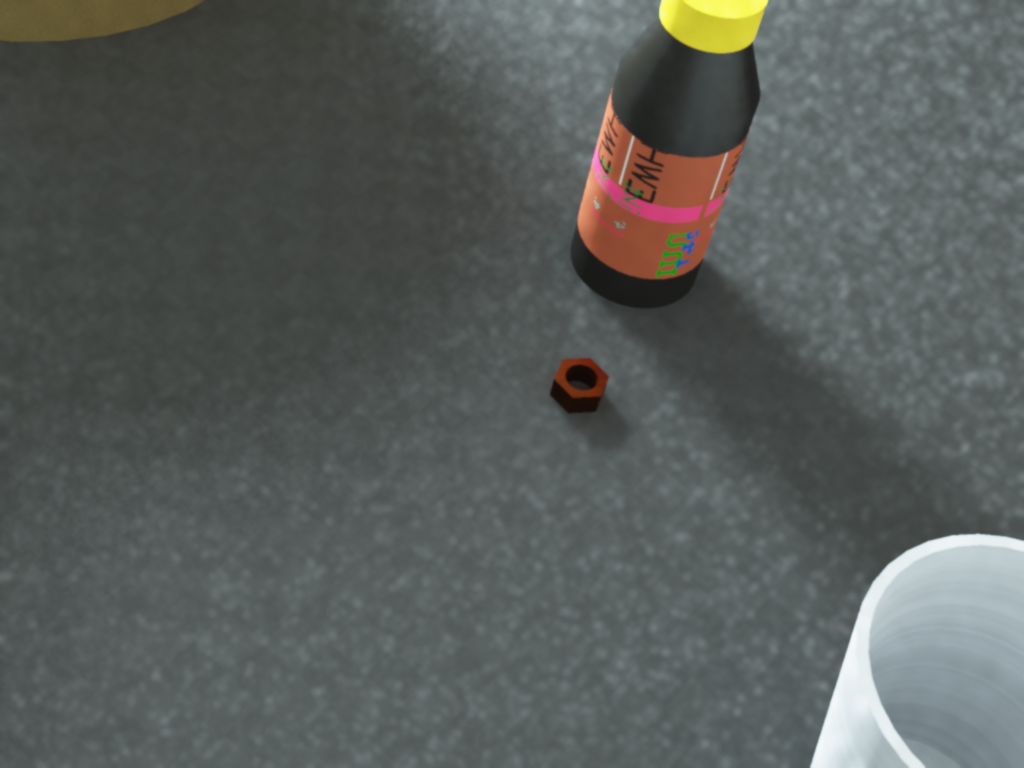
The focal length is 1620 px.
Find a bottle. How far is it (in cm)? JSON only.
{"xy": [668, 151], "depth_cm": 50.1}
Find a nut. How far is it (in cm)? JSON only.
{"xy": [583, 375], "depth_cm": 52.8}
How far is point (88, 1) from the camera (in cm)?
58.6
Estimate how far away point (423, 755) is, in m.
0.44
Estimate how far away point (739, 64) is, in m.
0.49
